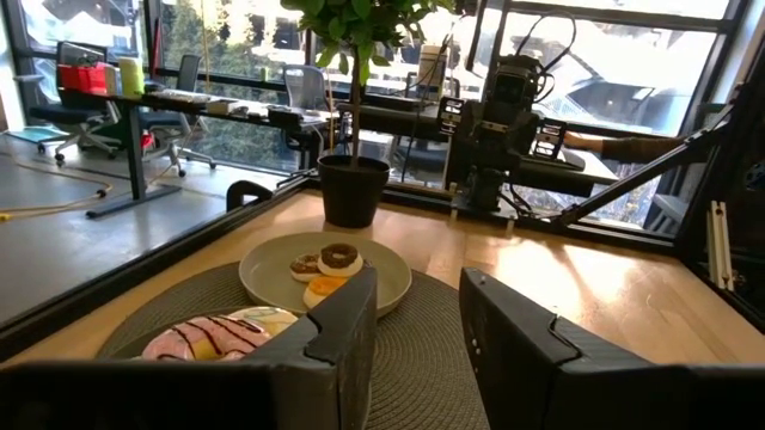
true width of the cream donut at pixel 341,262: 0.049 m
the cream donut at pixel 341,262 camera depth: 0.429 m
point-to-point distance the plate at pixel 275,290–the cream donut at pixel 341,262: 0.078 m
